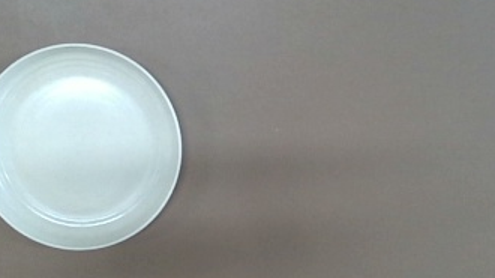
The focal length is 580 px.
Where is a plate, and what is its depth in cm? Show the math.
Location: (77, 139)
Endpoints: (76, 44), (76, 248)
Span in pixels = 248 - 44 = 204 px
Physical span ≈ 19.8 cm
Distance from the camera = focal length × physical span / span in pixels = 580 × 19.8 / 204 = 56.3 cm
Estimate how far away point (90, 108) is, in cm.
56.6
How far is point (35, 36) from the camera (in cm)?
55.7
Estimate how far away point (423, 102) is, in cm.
57.4
